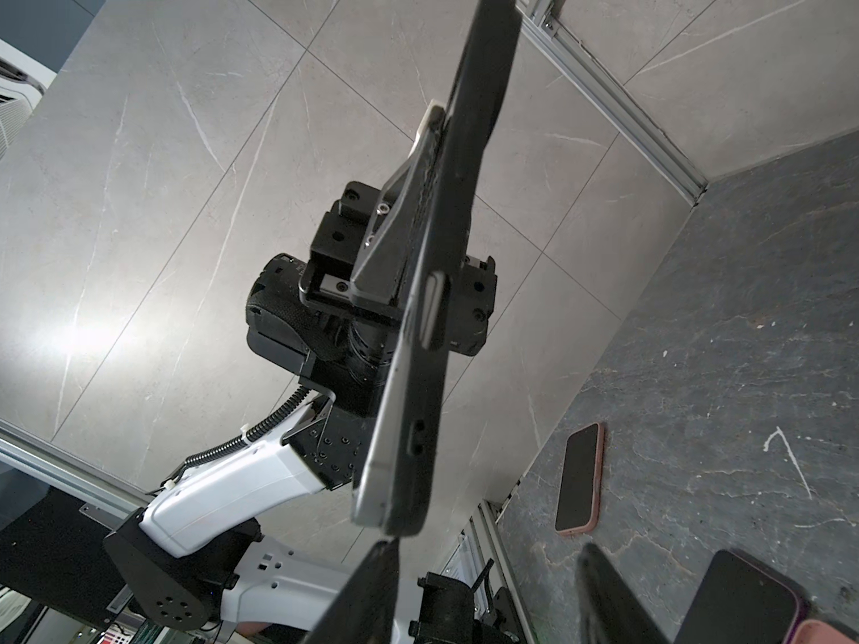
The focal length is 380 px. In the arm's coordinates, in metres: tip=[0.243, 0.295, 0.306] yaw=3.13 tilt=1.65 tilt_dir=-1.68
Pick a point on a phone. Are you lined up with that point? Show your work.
Phone: at (428, 353)
Where the gripper would land if lowered straight down: (481, 559)
Error right in the image: about 0.029 m, after correcting for the viewing angle (in raw pixels, the point is left of the landing spot)
Error up in the image: about 0.010 m
Image right, in the arm's axes = (cos(yaw), sin(yaw)) = (cos(3.13), sin(3.13)) = (-1.000, 0.012)
Image up, in the arm's axes = (-sin(yaw), cos(yaw)) = (-0.012, -1.000)
Move = error right * image right + error up * image up = 0.029 * (-1.000, 0.012) + 0.010 * (-0.012, -1.000) = (-0.029, -0.010) m
Goal = tip + move = (0.243, 0.295) + (-0.029, -0.010) = (0.214, 0.285) m
Distance to move = sqrt((-0.029)^2 + (-0.010)^2) = 0.031 m
Lined up (within 0.02 m)? 0.031 >= 0.02, so no
